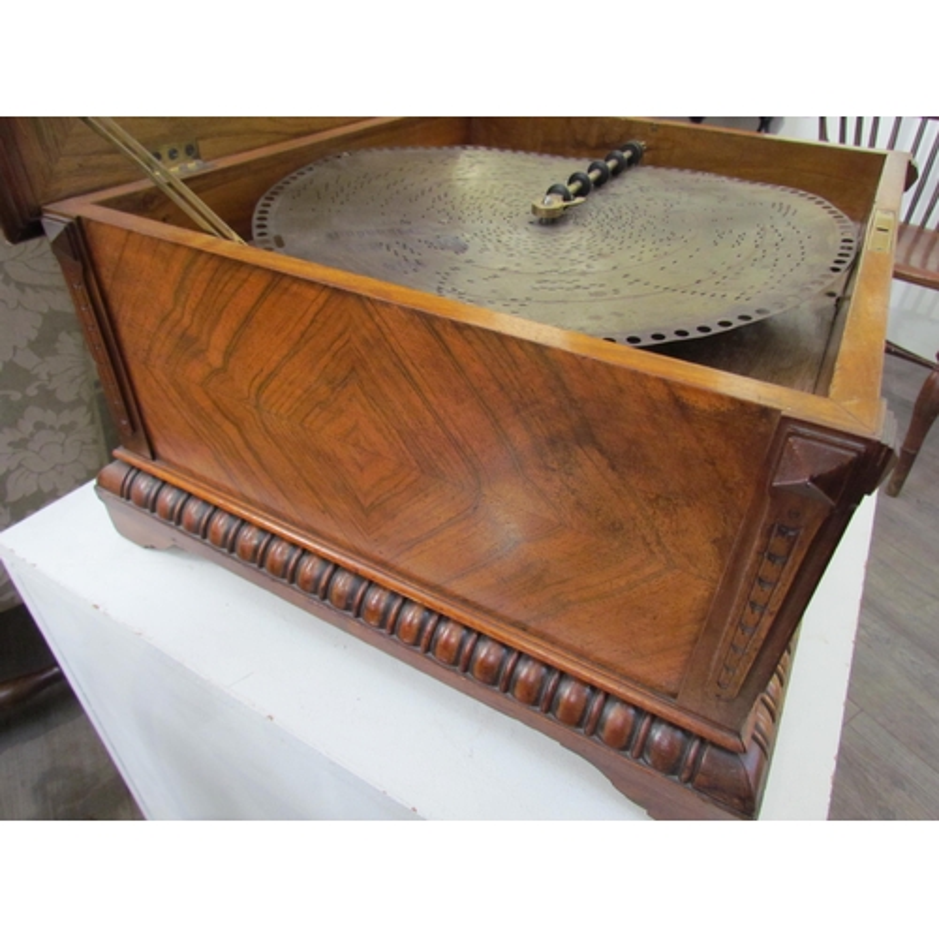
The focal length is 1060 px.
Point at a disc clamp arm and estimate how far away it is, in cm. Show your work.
Pixel: (586, 181)
Edge pixels: (534, 215), (645, 145)
Size in the image = sqrt((645 - 534)^2 + (215 - 145)^2) = 131 px
True size: about 9.8 cm
Depth = focal length * true size / size in the image = 1060 * 9.8 / 131 = 79.3 cm
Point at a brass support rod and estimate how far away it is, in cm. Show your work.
Pixel: (162, 179)
Edge pixels: (81, 119), (245, 243)
Size in the image = sqrt((245 - 81)^2 + (243 - 119)^2) = 206 px
True size: about 12.6 cm
Depth = focal length * true size / size in the image = 1060 * 12.6 / 206 = 64.8 cm
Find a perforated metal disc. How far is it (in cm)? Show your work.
Pixel: (564, 261)
Edge pixels: (260, 211), (846, 267)
Size in the image = sqrt((846 - 260)^2 + (267 - 211)^2) = 589 px
True size: about 39.4 cm
Depth = focal length * true size / size in the image = 1060 * 39.4 / 589 = 70.9 cm
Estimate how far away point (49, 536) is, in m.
0.81
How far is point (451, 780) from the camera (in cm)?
65.1
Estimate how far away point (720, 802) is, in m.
0.60
